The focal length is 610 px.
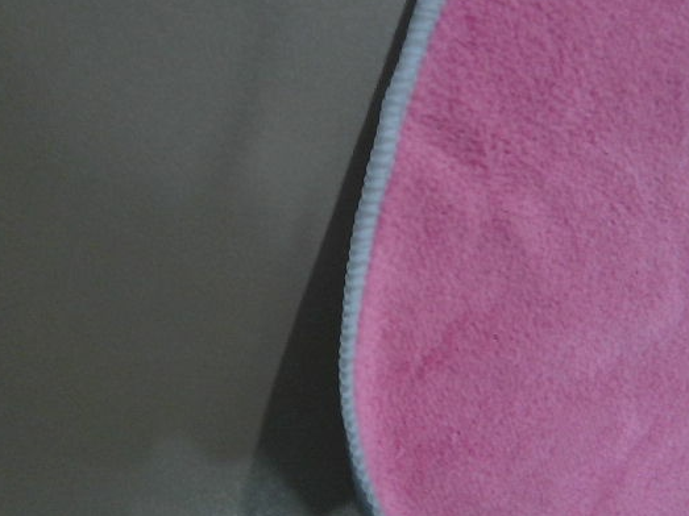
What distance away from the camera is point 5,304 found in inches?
4.94

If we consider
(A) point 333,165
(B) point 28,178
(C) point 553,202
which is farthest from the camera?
(C) point 553,202

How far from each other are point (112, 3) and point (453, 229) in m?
0.096

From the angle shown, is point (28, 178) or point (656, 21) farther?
point (656, 21)

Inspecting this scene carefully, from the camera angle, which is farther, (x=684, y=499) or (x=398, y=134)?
(x=684, y=499)

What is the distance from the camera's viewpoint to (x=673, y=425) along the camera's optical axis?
0.716 feet

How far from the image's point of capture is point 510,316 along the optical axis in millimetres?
176

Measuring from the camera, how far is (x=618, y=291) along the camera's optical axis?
0.192 meters

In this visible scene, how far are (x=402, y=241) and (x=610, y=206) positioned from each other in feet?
0.234

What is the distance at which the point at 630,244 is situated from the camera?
7.48 inches

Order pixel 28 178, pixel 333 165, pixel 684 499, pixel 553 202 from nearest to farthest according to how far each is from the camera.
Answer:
pixel 28 178 → pixel 333 165 → pixel 553 202 → pixel 684 499

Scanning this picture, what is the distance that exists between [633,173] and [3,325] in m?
0.173

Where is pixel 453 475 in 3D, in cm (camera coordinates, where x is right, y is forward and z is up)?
(3.1, 17.8, -6.3)

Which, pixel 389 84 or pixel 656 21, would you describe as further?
pixel 656 21

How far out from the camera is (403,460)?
16.9 cm

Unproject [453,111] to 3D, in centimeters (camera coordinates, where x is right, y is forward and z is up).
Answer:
(2.8, 15.5, 3.7)

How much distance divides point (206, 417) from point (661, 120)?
157mm

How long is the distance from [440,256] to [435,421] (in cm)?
4.6

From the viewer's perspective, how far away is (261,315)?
5.84 inches

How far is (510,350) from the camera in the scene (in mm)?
178

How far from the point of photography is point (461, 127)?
0.157 meters

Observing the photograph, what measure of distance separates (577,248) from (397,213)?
0.205ft

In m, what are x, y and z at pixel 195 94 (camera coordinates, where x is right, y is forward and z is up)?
(-0.032, 0.131, 0.035)
